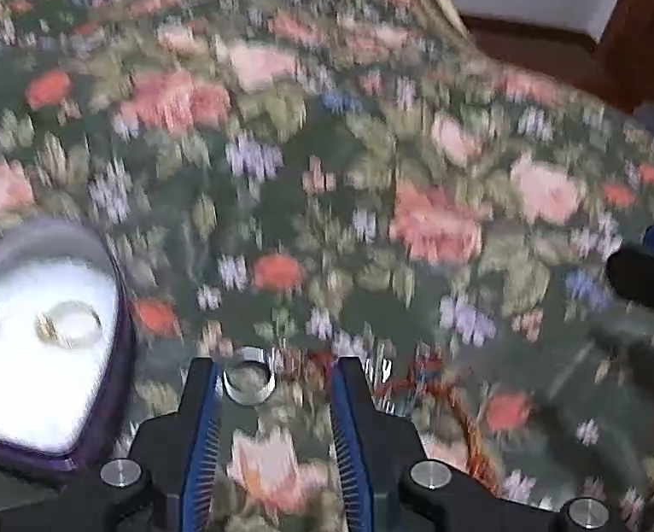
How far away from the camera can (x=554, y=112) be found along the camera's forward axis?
0.324m

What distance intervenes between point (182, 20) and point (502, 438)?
0.386 m

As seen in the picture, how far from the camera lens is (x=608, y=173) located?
0.924ft

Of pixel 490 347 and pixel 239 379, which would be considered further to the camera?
pixel 490 347

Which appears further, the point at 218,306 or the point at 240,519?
the point at 218,306

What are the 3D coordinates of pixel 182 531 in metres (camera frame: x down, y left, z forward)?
(0.039, 0.020, 0.068)

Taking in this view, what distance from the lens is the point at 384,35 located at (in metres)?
0.623

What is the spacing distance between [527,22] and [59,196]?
220.2 centimetres

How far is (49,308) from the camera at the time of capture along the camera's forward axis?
17.8 cm

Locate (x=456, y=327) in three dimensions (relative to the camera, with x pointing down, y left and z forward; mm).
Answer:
(29, -61, 241)

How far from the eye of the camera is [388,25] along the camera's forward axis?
25.74 inches

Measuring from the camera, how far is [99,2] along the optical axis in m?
0.494

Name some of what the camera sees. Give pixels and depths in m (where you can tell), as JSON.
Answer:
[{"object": "broad silver band ring", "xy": [248, 380]}, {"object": "dark green floral bedspread", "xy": [320, 137], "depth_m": 0.279}, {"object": "purple heart-shaped jewellery box", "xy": [13, 350], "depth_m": 0.164}]

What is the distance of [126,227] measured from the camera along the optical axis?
237 millimetres

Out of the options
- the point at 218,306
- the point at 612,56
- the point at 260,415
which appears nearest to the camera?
the point at 260,415

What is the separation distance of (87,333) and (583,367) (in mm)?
207

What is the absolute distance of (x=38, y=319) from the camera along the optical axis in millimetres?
174

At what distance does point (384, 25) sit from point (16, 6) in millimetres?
462
